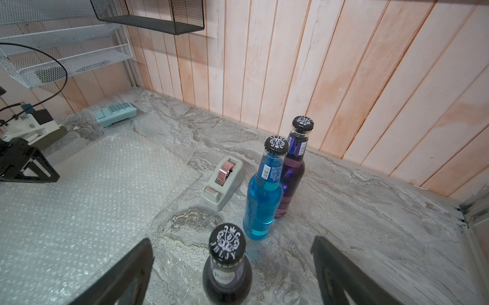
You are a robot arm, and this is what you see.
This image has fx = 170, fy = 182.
Distance the end effector must still advance to come level with the labelled bottle at (227, 279)? 0.018 metres
What's the planar correction from the current tool axis to the labelled bottle at (227, 279)? Left: 0.007 metres; down: 0.063 metres
